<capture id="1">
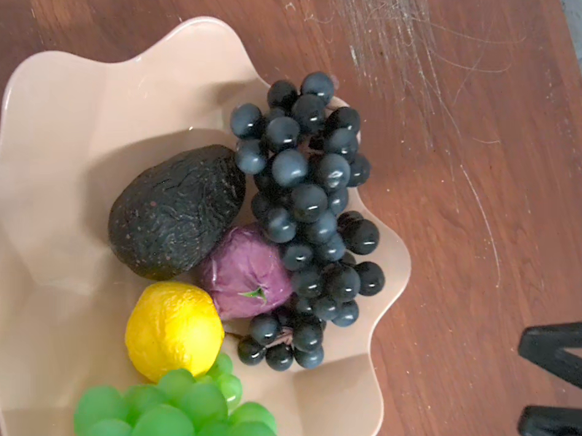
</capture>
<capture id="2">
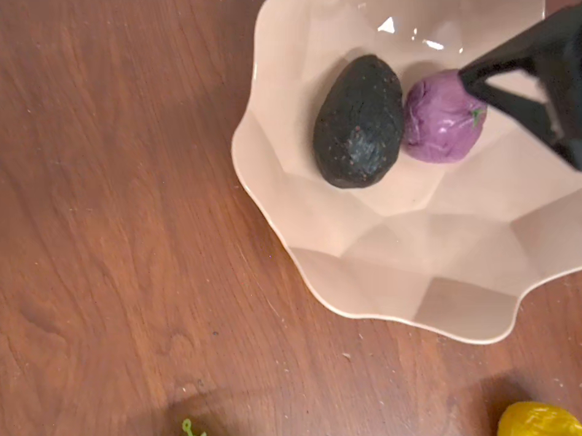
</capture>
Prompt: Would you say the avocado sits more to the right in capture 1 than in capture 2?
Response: no

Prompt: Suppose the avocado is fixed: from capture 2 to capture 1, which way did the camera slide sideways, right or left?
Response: right

